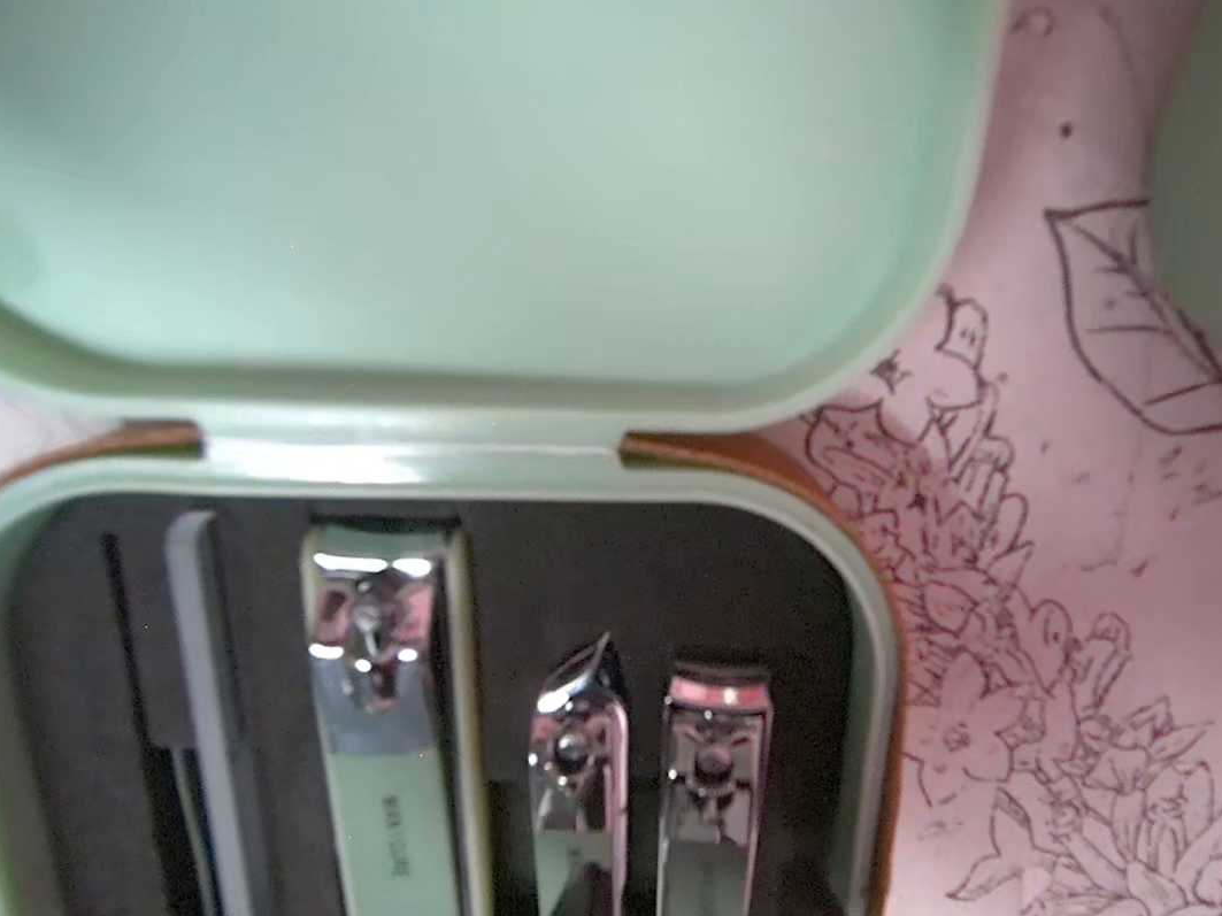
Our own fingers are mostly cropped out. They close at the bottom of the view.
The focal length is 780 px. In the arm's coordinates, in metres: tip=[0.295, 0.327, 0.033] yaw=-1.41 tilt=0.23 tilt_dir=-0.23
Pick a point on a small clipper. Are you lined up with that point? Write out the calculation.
Small clipper: at (707, 845)
Going straight down, the gripper lands at: (695, 860)
Error right in the image: about 0.001 m
Error up in the image: about 0.002 m
Image right, in the arm's axes = (cos(yaw), sin(yaw)) = (cos(-1.41), sin(-1.41)) = (0.160, -0.987)
Image up, in the arm's axes = (-sin(yaw), cos(yaw)) = (0.987, 0.160)
Move = error right * image right + error up * image up = 0.001 * (0.160, -0.987) + 0.002 * (0.987, 0.160) = (0.002, -0.001) m
Goal = tip + move = (0.295, 0.327) + (0.002, -0.001) = (0.297, 0.326) m
Distance to move = sqrt(0.002^2 + (-0.001)^2) = 0.002 m
Lined up (within 0.02 m)? 0.002 < 0.02, so yes
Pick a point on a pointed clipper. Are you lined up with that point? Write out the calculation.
Pointed clipper: at (577, 738)
Going straight down, the gripper lands at: (695, 860)
Error right in the image: about -0.015 m
Error up in the image: about 0.019 m
Image right, in the arm's axes = (cos(yaw), sin(yaw)) = (cos(-1.41), sin(-1.41)) = (0.160, -0.987)
Image up, in the arm's axes = (-sin(yaw), cos(yaw)) = (0.987, 0.160)
Move = error right * image right + error up * image up = -0.015 * (0.160, -0.987) + 0.019 * (0.987, 0.160) = (0.016, 0.018) m
Goal = tip + move = (0.295, 0.327) + (0.016, 0.018) = (0.311, 0.345) m
Distance to move = sqrt(0.016^2 + 0.018^2) = 0.024 m
Lined up (within 0.02 m)? 0.024 >= 0.02, so no
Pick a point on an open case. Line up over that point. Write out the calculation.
Open case: at (373, 95)
Going straight down, the gripper lands at: (695, 860)
Error right in the image: about -0.032 m
Error up in the image: about 0.087 m
Image right, in the arm's axes = (cos(yaw), sin(yaw)) = (cos(-1.41), sin(-1.41)) = (0.160, -0.987)
Image up, in the arm's axes = (-sin(yaw), cos(yaw)) = (0.987, 0.160)
Move = error right * image right + error up * image up = -0.032 * (0.160, -0.987) + 0.087 * (0.987, 0.160) = (0.081, 0.046) m
Goal = tip + move = (0.295, 0.327) + (0.081, 0.046) = (0.376, 0.373) m
Distance to move = sqrt(0.081^2 + 0.046^2) = 0.093 m
Lined up before moving (within 0.02 m)? 0.093 >= 0.02, so no
